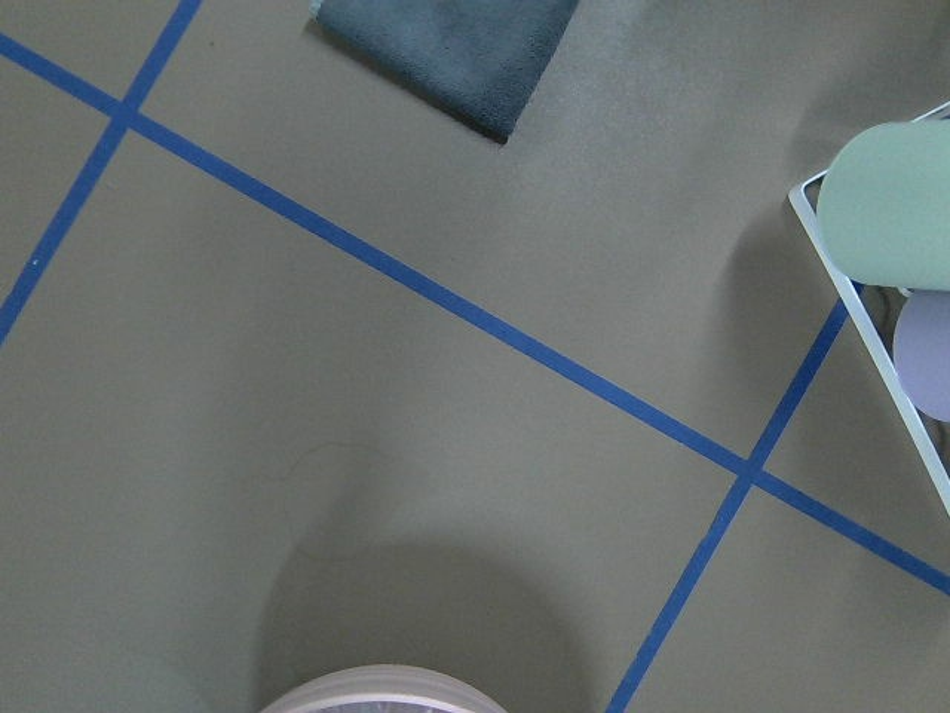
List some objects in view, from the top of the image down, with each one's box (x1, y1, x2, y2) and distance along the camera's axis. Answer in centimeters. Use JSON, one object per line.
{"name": "dark gray cloth", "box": [313, 0, 577, 140], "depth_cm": 37.0}
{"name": "green cup", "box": [816, 120, 950, 290], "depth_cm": 30.8}

